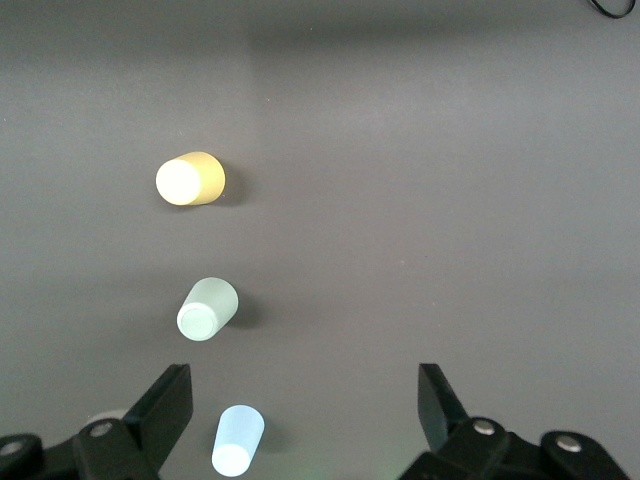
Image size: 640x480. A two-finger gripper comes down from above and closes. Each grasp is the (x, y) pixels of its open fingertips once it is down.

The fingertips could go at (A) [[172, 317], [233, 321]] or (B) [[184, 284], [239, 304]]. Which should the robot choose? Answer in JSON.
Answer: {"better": "A", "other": "slips"}

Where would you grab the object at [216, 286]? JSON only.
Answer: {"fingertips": [[177, 302], [230, 324]]}

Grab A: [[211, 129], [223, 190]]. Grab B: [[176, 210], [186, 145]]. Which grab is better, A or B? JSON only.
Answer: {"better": "B", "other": "misses"}

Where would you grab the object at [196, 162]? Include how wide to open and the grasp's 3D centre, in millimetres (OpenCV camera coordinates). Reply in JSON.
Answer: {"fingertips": [[182, 150], [199, 210]], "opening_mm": 80, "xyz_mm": [-173, -80, 508]}

